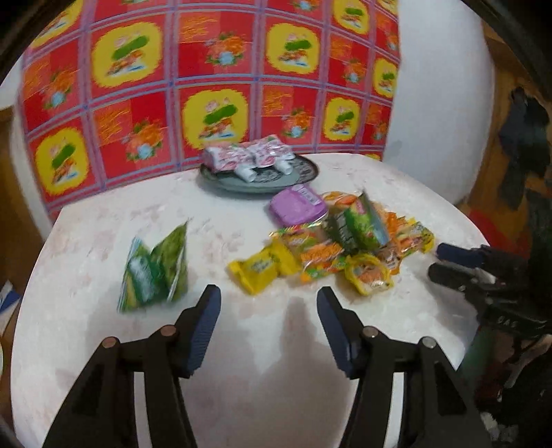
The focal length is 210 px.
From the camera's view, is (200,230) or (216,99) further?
(216,99)

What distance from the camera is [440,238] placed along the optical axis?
206 millimetres

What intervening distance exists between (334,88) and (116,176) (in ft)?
1.539

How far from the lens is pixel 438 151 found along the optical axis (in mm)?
733

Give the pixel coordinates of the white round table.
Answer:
(69,322)

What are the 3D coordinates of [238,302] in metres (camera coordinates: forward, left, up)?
(0.141, 0.020, -0.047)

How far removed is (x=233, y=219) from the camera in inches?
8.63

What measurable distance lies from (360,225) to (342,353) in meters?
0.101

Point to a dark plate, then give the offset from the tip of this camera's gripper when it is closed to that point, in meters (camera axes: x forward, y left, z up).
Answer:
[304,175], offset (0.168, -0.054, 0.121)

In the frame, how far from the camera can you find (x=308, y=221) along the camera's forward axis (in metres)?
0.196

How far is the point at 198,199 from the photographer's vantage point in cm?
25.1

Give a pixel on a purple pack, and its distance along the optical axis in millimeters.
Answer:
[298, 206], 206 millimeters

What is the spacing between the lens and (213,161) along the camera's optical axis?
0.273 m

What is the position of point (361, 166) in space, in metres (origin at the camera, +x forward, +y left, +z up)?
(0.367, -0.182, 0.132)

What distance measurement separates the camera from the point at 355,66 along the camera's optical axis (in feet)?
1.106

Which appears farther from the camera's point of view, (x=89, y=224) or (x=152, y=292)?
(x=89, y=224)

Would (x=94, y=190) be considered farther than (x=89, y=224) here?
Yes

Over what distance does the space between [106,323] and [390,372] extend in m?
0.173

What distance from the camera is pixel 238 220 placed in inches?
8.55

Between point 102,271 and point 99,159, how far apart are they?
0.230 meters

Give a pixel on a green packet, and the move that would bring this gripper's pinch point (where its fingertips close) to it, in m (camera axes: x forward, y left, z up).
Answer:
[155,265], offset (-0.010, 0.072, 0.015)
